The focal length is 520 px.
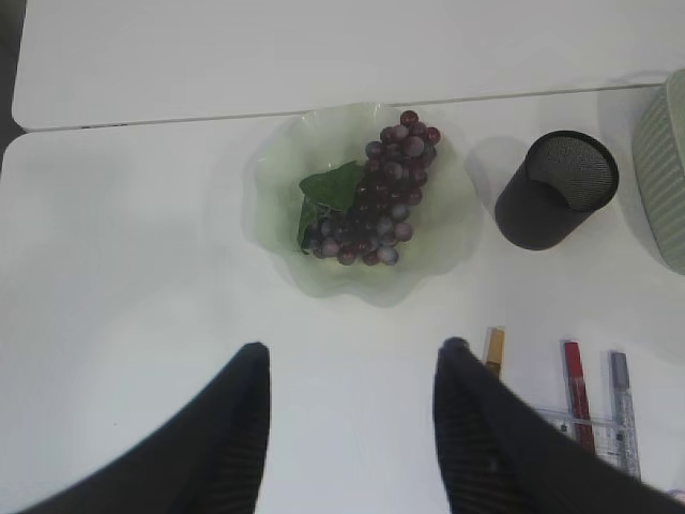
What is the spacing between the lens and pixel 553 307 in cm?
53.4

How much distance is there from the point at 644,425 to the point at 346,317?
29.6 cm

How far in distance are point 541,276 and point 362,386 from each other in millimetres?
216

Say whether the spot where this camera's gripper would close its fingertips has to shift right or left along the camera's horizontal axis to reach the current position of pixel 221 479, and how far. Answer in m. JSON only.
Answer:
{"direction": "left", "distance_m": 0.021}

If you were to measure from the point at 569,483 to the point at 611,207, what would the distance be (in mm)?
576

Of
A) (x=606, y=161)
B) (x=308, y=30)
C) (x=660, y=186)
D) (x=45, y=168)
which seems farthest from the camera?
(x=308, y=30)

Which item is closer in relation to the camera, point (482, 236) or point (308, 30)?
point (482, 236)

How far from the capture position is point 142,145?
596 mm

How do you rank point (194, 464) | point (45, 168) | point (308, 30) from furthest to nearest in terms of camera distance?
point (308, 30), point (45, 168), point (194, 464)

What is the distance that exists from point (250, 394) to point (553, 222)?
1.458 feet

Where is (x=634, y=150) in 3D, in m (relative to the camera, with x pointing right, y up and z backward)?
(0.320, 0.098, -0.585)

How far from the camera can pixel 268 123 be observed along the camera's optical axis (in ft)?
1.994

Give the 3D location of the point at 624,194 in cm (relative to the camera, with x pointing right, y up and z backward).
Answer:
(30.8, 4.9, -58.1)

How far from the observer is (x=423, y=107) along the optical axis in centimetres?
61.9

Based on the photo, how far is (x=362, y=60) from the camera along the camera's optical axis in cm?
64.1

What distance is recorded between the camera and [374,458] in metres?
0.482

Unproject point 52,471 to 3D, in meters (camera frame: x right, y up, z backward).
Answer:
(-0.260, -0.208, -0.477)

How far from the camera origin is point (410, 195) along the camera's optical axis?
50.9 cm

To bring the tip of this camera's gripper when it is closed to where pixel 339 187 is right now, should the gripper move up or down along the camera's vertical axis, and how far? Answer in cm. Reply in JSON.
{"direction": "up", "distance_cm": 8.2}

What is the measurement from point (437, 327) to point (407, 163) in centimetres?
16.5

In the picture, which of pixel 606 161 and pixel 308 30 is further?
pixel 308 30

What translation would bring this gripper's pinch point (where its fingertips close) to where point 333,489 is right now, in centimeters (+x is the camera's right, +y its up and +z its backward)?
(-1.1, -19.1, -35.2)

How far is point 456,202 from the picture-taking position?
530 millimetres

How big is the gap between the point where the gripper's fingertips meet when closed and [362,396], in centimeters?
39.9

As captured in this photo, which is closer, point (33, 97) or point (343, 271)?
point (343, 271)

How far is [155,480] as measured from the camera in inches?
2.68
